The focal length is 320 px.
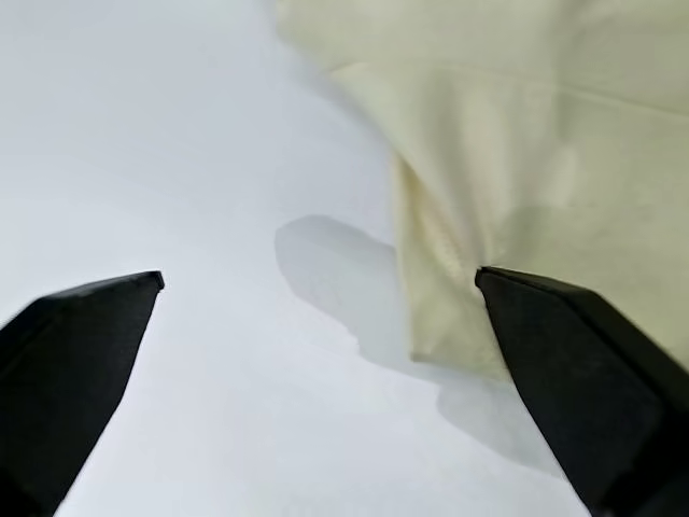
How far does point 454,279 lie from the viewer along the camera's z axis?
0.317 feet

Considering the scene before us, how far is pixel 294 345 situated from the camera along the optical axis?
0.432 feet

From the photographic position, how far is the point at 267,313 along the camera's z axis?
0.14 metres

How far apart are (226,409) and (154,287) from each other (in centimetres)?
7.2

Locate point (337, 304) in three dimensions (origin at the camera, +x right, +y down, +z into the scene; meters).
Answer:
(-0.003, 0.012, 0.125)

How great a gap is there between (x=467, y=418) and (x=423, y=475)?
0.03 metres

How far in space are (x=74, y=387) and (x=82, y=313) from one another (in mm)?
15

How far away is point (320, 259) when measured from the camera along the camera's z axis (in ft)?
0.42

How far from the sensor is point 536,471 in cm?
10.1

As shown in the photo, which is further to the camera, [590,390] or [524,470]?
[524,470]

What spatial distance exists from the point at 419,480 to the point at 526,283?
0.08 metres

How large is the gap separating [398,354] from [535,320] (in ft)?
0.18

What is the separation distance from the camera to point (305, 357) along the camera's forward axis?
13.0cm

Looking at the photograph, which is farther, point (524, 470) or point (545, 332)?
point (524, 470)

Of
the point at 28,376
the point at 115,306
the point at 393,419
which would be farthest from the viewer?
the point at 393,419

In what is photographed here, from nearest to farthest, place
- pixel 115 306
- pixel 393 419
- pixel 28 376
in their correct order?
pixel 28 376 < pixel 115 306 < pixel 393 419

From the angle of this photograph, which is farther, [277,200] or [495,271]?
[277,200]

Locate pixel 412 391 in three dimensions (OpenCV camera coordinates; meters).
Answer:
(0.024, 0.042, 0.116)

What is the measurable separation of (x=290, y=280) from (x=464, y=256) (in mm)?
69

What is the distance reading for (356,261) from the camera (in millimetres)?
126

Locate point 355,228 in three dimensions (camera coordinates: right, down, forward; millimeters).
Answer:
(4, -17, 125)

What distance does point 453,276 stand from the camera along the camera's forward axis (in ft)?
0.32

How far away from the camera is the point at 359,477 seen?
0.12m
